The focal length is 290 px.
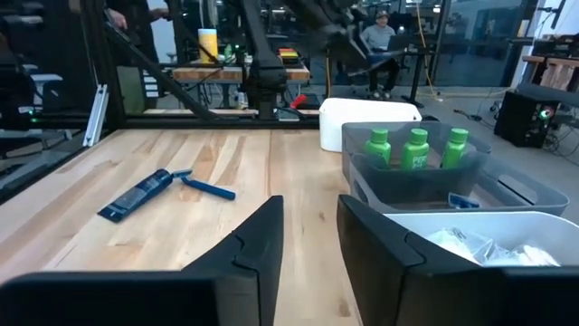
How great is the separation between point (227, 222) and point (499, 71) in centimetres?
524.2

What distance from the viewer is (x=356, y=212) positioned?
0.09 metres

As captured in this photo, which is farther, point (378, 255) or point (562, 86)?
point (562, 86)

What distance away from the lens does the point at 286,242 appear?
353mm

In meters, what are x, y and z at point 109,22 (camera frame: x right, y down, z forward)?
(-0.388, -0.301, 0.632)

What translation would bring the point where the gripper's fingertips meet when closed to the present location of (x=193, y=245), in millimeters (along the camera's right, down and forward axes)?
(-122, 80, 234)

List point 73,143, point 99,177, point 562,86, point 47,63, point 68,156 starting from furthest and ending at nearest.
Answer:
point 562,86 → point 47,63 → point 73,143 → point 68,156 → point 99,177

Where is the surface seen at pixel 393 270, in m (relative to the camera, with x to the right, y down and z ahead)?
(0.023, 0.024, 0.064)

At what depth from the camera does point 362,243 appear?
82 millimetres

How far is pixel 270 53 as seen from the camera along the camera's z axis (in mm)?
695

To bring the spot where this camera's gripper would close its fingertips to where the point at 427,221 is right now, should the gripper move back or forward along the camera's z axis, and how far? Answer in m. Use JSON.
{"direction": "forward", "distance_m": 0.157}

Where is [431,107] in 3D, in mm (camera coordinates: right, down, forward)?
(2029, -761, 4147)

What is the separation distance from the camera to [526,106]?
289.3 centimetres

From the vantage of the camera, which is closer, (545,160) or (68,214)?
(68,214)

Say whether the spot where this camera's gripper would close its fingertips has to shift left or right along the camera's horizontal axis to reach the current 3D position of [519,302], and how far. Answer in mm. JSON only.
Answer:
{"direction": "right", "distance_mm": 17}

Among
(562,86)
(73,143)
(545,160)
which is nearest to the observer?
(73,143)

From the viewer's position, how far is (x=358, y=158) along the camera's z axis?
0.39m

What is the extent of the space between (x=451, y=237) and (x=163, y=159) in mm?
490

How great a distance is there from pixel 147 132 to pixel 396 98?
169.01 inches

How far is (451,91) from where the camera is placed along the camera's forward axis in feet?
14.63

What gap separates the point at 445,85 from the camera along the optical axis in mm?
4439

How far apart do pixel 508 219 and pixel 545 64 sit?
4.09 m

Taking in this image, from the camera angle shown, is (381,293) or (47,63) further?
(47,63)

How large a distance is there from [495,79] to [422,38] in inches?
59.32

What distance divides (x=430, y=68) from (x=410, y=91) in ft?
1.36

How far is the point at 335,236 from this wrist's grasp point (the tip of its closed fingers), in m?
0.27

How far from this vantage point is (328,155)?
0.59 metres
